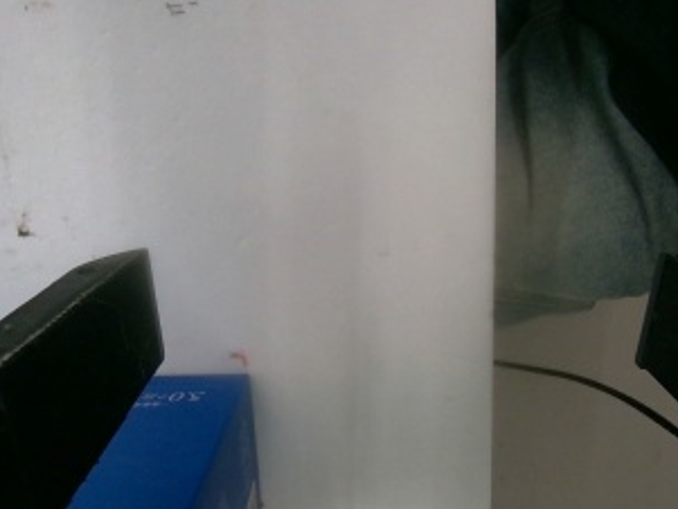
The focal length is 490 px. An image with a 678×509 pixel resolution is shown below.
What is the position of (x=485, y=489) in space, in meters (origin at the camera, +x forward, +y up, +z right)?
(0.295, -0.143, 0.089)

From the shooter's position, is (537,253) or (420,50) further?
(537,253)

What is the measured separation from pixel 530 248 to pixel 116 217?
0.276 m

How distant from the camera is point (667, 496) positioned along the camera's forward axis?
40.57 inches

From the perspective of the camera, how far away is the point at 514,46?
392 mm

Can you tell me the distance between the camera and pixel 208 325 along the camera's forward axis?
10.92 inches

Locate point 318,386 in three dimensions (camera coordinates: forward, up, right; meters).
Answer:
(0.284, -0.076, -0.011)

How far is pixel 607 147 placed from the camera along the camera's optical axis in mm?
347

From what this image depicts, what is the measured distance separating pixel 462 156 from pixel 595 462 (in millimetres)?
1018

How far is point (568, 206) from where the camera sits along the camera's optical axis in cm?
35.1

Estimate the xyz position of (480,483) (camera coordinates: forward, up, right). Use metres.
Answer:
(0.295, -0.139, 0.086)

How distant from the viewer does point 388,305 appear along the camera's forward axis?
27.4cm

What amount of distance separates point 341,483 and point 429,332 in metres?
0.108

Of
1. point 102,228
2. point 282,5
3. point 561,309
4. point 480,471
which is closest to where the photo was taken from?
point 282,5

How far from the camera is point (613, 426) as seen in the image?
99.9cm

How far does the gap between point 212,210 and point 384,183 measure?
0.306 ft

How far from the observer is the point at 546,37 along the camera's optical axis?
36.8 cm

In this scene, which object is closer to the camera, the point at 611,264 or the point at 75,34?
the point at 75,34

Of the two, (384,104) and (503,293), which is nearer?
(384,104)

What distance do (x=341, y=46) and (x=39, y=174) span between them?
0.174 metres

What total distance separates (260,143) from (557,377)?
36.14 inches

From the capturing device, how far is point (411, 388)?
0.930 feet

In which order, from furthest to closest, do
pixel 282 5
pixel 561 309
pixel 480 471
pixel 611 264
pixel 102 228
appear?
pixel 561 309
pixel 611 264
pixel 480 471
pixel 102 228
pixel 282 5
